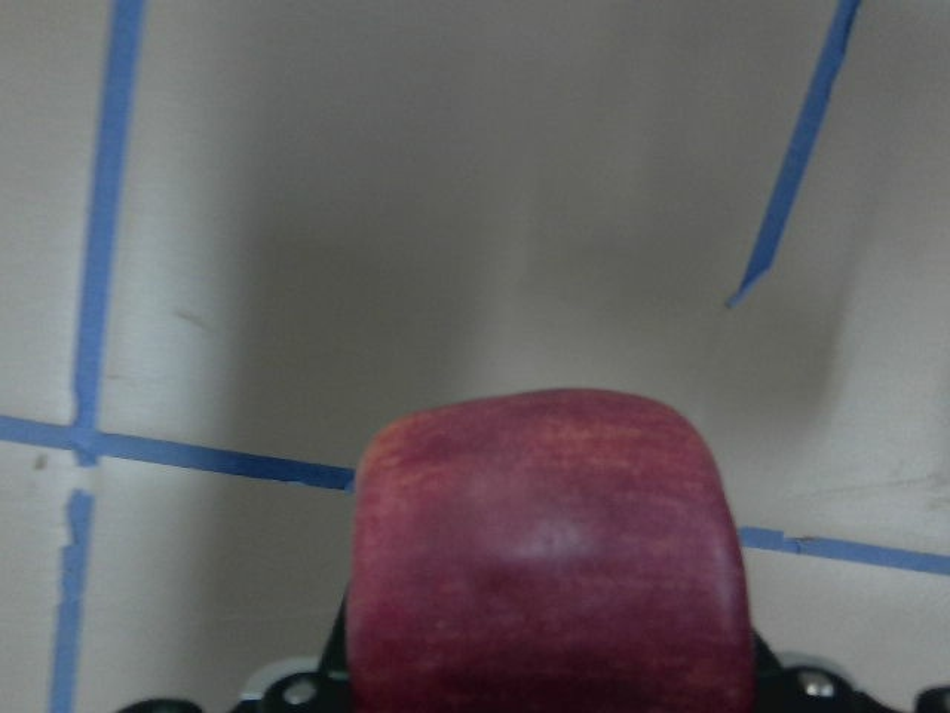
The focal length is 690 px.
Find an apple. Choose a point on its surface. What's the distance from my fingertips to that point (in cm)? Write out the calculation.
Where the fingertips would meet: pixel (532, 606), depth ≈ 16.0 cm
Apple: pixel (549, 563), depth ≈ 12.4 cm
Ahead = object depth - fingertip depth = 12.4 - 16.0 = -3.6 cm
Right of the fingertips ≈ 0.0 cm
Down from the fingertips ≈ -2.1 cm
Straight-line distance = √(ahead² + right² + down²) = √((-3.6)² + 0.0² + (-2.1)²) = 4.2 cm
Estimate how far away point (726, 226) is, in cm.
26.8
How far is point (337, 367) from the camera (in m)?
0.267
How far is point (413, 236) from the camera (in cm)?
25.7
